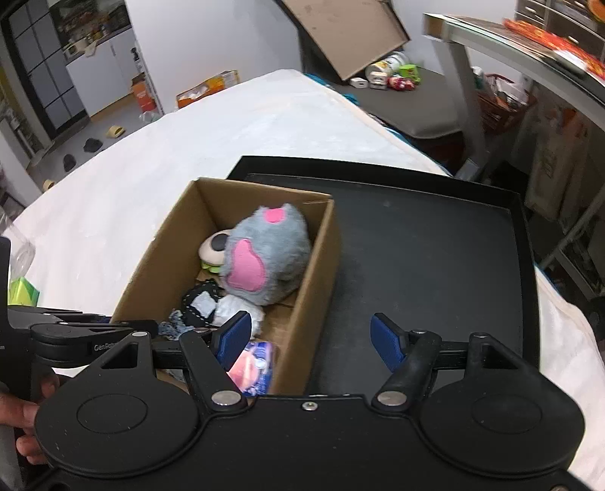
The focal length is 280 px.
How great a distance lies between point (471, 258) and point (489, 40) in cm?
28.7

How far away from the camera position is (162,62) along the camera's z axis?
1.14 metres

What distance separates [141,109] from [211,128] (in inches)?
71.85

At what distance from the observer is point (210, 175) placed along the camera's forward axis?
0.45 metres

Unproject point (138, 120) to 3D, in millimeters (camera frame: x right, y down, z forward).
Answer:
(-1281, -970, 1659)

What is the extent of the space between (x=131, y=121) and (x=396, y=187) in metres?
2.17

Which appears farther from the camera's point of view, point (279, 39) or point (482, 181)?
point (279, 39)

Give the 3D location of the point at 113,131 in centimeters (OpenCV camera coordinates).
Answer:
(-146.3, -87.9, 157.8)

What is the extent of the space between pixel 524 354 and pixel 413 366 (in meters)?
0.28

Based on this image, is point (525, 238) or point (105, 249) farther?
point (105, 249)

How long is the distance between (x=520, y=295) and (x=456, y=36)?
35.9 centimetres

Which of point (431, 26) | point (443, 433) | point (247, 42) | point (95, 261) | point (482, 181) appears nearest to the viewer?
point (443, 433)

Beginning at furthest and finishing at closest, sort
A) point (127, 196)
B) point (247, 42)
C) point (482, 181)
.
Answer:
point (247, 42) > point (482, 181) > point (127, 196)

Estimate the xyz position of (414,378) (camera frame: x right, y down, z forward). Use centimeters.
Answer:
(2.7, 3.3, 6.4)

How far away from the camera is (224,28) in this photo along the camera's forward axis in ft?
3.80

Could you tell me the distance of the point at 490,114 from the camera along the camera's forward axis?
1.518 ft

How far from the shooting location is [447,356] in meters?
0.08

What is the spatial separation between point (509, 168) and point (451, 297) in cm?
66.7

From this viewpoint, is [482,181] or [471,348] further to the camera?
[482,181]

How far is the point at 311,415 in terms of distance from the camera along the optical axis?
0.05m

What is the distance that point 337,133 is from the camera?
1.555ft

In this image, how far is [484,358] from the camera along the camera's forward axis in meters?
0.08

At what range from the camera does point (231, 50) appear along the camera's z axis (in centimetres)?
127.3
